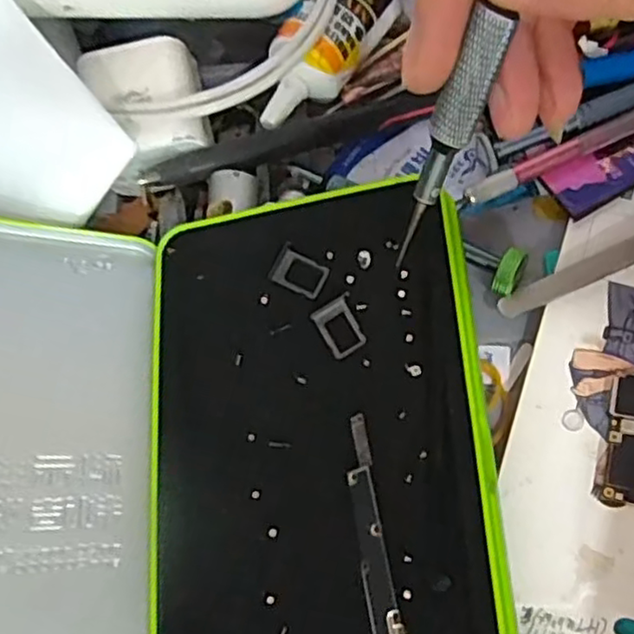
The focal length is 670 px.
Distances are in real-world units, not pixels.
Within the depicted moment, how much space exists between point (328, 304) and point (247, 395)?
40mm

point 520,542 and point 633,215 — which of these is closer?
point 520,542

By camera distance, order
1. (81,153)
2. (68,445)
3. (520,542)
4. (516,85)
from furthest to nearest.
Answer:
(81,153)
(68,445)
(520,542)
(516,85)

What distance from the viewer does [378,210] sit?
0.747 ft

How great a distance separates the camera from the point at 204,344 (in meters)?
0.236

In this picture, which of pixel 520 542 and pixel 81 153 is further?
pixel 81 153

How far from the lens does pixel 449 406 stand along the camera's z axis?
0.642 ft

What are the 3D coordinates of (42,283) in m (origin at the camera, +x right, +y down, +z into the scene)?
(-0.089, -0.009, 0.249)

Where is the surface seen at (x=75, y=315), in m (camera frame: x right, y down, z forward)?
(-0.079, 0.001, 0.248)

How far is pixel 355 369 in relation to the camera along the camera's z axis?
0.213 meters

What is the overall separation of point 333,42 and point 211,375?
0.139 metres

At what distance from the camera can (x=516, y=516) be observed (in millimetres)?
211

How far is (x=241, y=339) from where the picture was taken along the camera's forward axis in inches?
9.13

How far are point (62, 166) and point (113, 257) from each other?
0.109 feet

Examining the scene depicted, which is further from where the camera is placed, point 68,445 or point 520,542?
point 68,445

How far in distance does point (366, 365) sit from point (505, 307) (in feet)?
0.210

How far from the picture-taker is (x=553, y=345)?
0.233 meters

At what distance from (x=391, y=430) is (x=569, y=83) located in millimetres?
109

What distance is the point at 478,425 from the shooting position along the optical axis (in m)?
0.190

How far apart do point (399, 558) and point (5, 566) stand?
0.115 meters

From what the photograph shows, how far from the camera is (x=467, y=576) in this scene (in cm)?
17.3

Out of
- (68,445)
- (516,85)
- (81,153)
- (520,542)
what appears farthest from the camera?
(81,153)

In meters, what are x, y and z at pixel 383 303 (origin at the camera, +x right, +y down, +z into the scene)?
(0.022, -0.004, 0.218)
